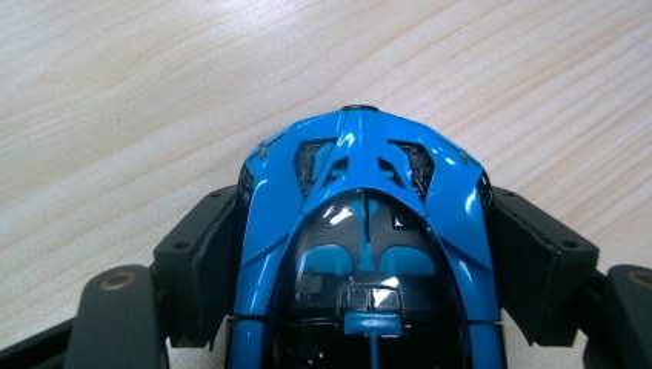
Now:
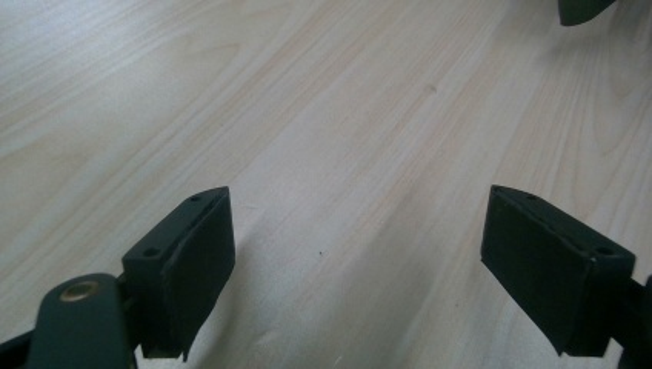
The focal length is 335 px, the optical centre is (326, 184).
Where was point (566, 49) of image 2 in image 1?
out of view
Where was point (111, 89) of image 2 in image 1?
[617, 245]
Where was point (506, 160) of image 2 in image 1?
out of view
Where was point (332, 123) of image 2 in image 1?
out of view
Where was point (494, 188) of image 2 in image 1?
on the gripper
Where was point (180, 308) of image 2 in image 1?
on the gripper
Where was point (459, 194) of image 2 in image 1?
out of view
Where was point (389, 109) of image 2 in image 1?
out of view
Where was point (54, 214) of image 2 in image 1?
out of view
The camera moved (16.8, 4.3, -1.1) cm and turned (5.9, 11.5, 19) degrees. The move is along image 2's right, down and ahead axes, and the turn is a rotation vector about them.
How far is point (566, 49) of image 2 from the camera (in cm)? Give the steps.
Match in image 1: out of view, so can't triangulate
Estimated depth: about 18.3 cm
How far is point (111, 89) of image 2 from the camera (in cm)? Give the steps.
Match in image 1: (617, 245)
Lens distortion: small
Without the rotation = (617, 245) rotated by (-5.9, -11.5, -19) degrees = (526, 194)
Disparity in x = 526 - 111 = 415 px
Pixels from centre = 526 - 326 = 200 px
Depth = (focal length * move right - pixels from centre * move ahead) / disparity = (335 * 16.8 - 200 * (-1.1)) / 415 = (5628 - (-220)) / 415 = 5848 / 415 = 14.1 cm
